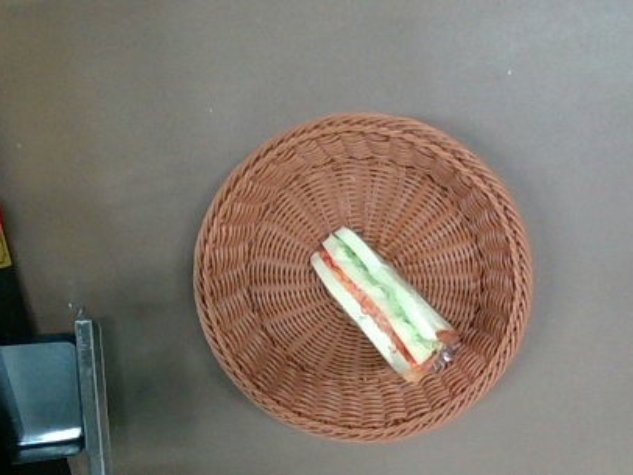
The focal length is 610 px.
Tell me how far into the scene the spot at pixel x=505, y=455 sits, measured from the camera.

58.6 centimetres

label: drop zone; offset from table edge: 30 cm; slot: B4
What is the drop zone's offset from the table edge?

30 cm

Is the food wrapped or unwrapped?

wrapped in clear plastic

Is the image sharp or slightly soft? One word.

Soft

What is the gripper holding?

The gripper isn't holding anything.

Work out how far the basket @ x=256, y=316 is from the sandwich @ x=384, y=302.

14.8 centimetres

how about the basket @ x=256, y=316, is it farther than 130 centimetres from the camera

no

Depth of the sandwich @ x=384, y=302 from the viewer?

48.5 centimetres

